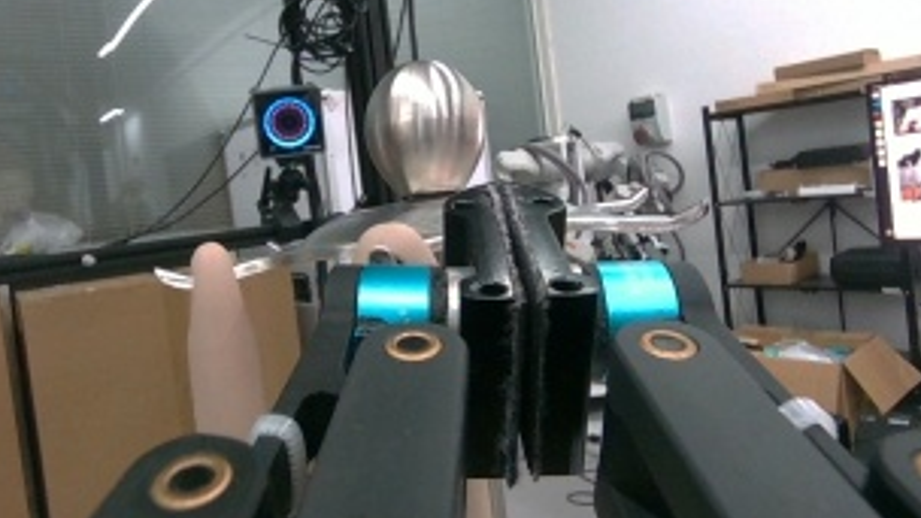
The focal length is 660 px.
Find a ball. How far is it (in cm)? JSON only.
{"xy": [422, 128], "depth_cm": 16.6}
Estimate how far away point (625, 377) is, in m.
0.066
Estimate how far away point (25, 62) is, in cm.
258.8
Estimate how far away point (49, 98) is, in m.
2.628
